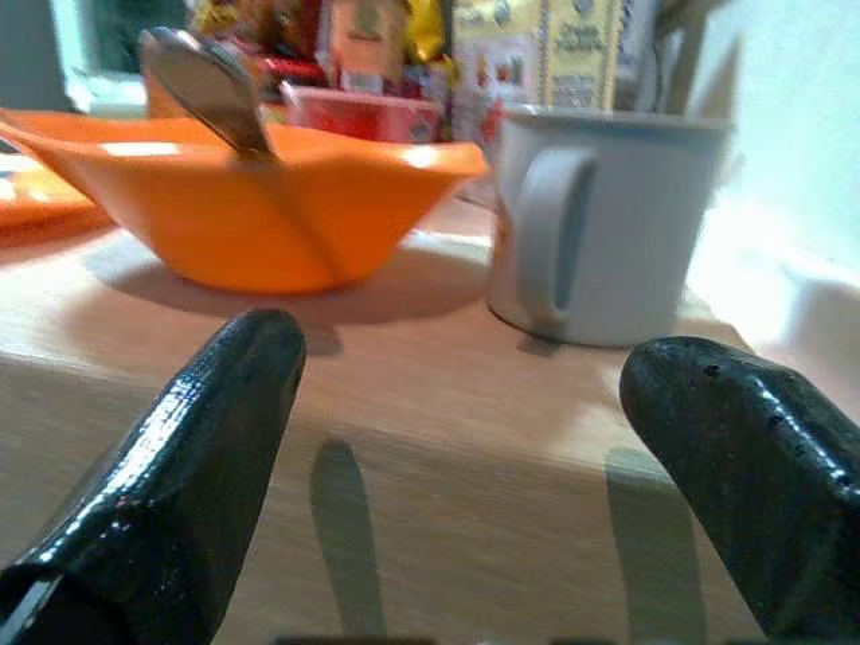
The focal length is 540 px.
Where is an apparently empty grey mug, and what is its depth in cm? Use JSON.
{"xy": [605, 217], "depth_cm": 17.3}
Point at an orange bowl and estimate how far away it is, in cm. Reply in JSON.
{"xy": [254, 188], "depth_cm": 15.4}
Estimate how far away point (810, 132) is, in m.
0.26
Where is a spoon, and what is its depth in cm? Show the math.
Pixel: (202, 88)
Opposite edges: (147, 30), (264, 131)
Size in the image = √((264 - 147)² + (131 - 30)²) = 155 px
Actual size ≈ 3.4 cm
Distance from the camera = focal length · actual size / size in the image = 540 · 3.4 / 155 = 11.8 cm
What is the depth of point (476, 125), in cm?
47.5
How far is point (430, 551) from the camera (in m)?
0.14
